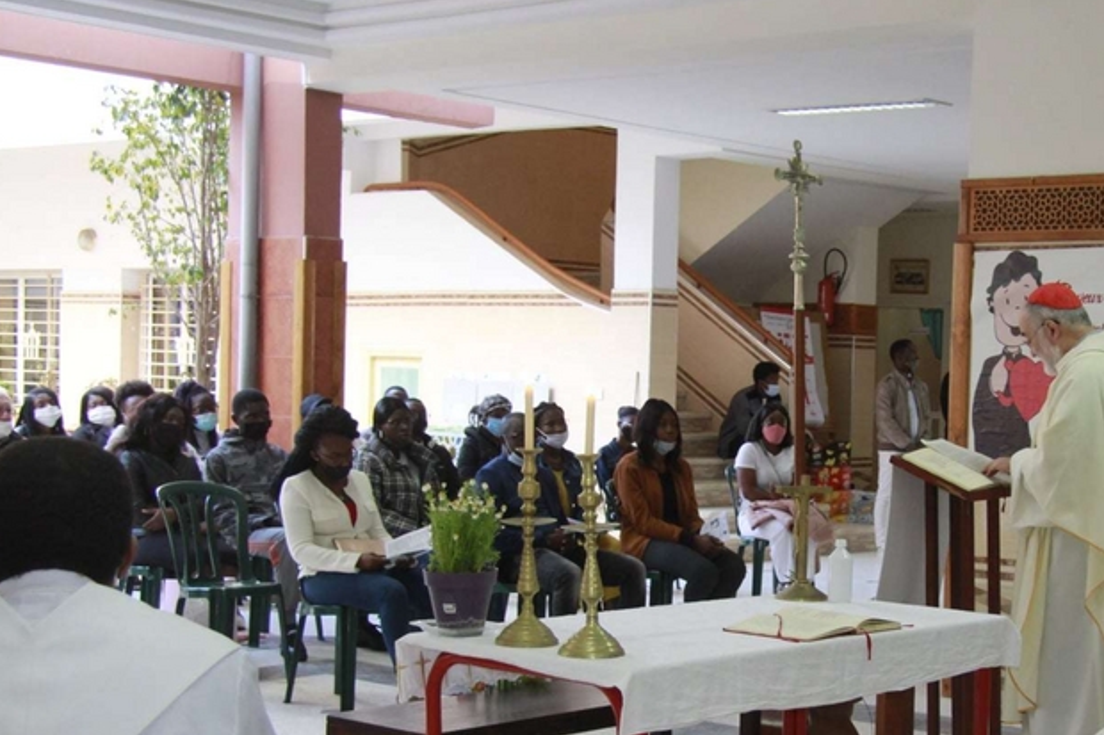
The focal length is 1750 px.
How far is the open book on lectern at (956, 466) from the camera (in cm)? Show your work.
Opposite edges: (924, 444), (1006, 485)
Real span ~ 29.9 cm
Span in pixels = sqrt((1006 - 924)**2 + (485 - 444)**2) = 92 px
Depth = focal length * real span / span in pixels = 1750 * 29.9 / 92 = 568.8 cm
